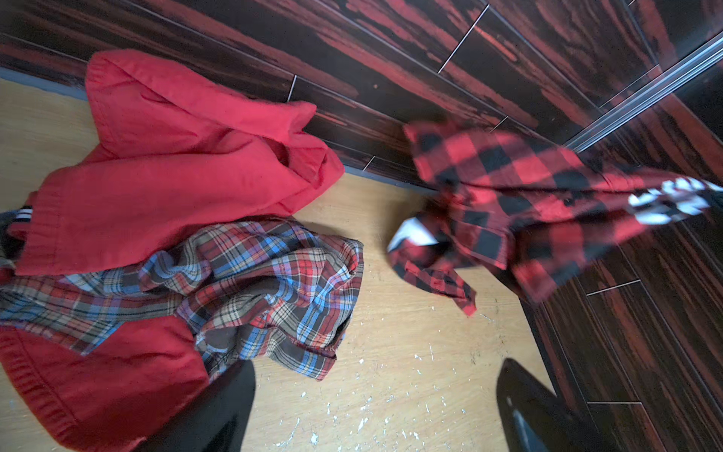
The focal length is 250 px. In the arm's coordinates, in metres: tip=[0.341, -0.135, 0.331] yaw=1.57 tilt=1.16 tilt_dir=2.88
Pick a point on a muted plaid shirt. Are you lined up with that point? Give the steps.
Muted plaid shirt: pixel (267, 280)
Where the gripper would land if it went straight down: (235, 408)
Gap right in the picture ~ -0.010 m (measured parallel to the ground, though from here the point appears right of the landing spot)
Gap up in the picture ~ 0.116 m
Picture right, in the arm's axes = (cos(yaw), sin(yaw)) = (cos(1.57), sin(1.57)) = (0.001, 1.000)
Picture up, in the arm's axes = (-sin(yaw), cos(yaw)) = (-1.000, 0.001)
Move = gap right * picture right + gap up * picture up = -0.010 * (0.001, 1.000) + 0.116 * (-1.000, 0.001) = (-0.116, -0.010) m
New position = tip + move = (0.341, -0.135) + (-0.116, -0.010) = (0.225, -0.145) m
Distance to move = sqrt((-0.116)**2 + (-0.010)**2) = 0.116 m
Lined up (within 0.02 m)? 0.116 >= 0.02, so no
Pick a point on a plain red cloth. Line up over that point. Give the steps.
Plain red cloth: pixel (202, 156)
Where the gripper would land if it went straight down: (235, 408)
Gap right in the picture ~ -0.124 m
Gap up in the picture ~ 0.249 m
Picture right, in the arm's axes = (cos(yaw), sin(yaw)) = (cos(1.57), sin(1.57)) = (0.001, 1.000)
Picture up, in the arm's axes = (-sin(yaw), cos(yaw)) = (-1.000, 0.001)
Move = gap right * picture right + gap up * picture up = -0.124 * (0.001, 1.000) + 0.249 * (-1.000, 0.001) = (-0.249, -0.124) m
New position = tip + move = (0.341, -0.135) + (-0.249, -0.124) = (0.092, -0.259) m
Distance to move = sqrt((-0.249)**2 + (-0.124)**2) = 0.278 m
Already lined up (within 0.02 m)? 0.278 >= 0.02, so no
